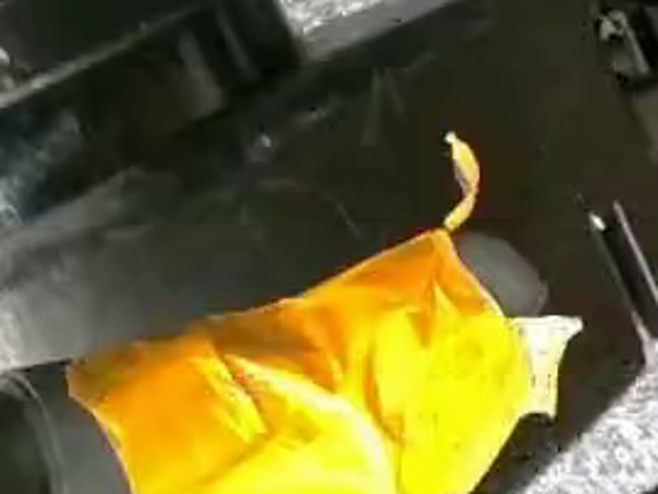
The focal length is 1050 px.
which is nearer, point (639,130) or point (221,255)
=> It looks like point (221,255) is nearer.
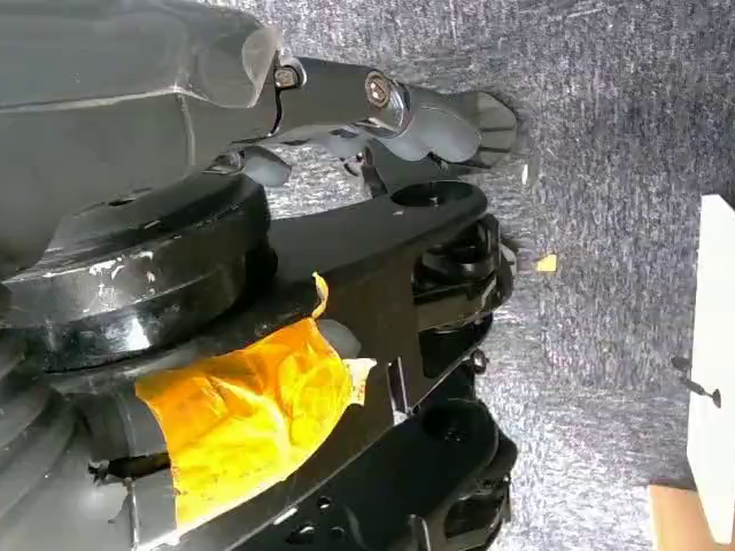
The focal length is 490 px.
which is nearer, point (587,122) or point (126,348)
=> It looks like point (126,348) is nearer.
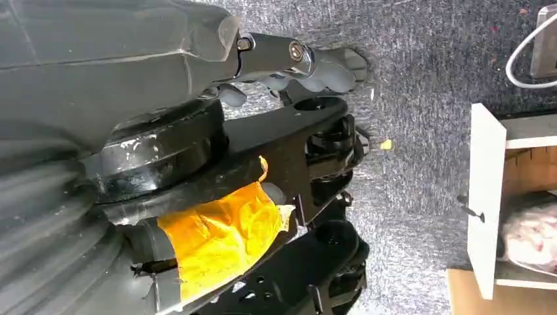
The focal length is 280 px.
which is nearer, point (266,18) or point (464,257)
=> It looks like point (266,18) is nearer.
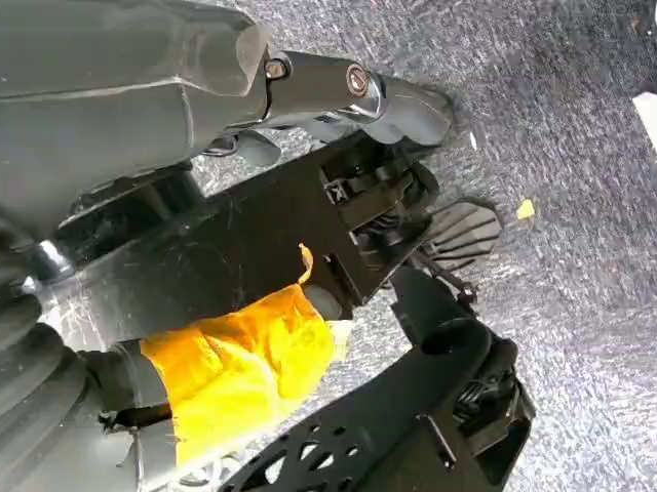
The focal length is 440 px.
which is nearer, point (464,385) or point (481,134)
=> It looks like point (464,385) is nearer.
